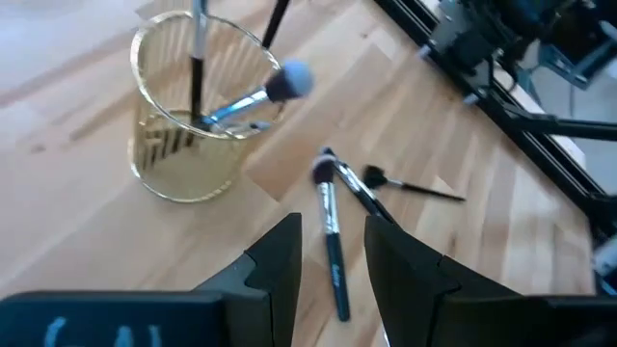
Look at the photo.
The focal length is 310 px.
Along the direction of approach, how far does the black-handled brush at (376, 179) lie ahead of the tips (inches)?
8.2 inches
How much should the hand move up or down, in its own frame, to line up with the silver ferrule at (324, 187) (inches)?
2.0 inches down
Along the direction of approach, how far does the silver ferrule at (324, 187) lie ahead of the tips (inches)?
6.5 inches
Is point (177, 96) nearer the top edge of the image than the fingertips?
yes
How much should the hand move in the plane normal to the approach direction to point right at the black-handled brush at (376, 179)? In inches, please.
2.3 inches to the right / 2.3 inches down
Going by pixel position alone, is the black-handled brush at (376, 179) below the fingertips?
no
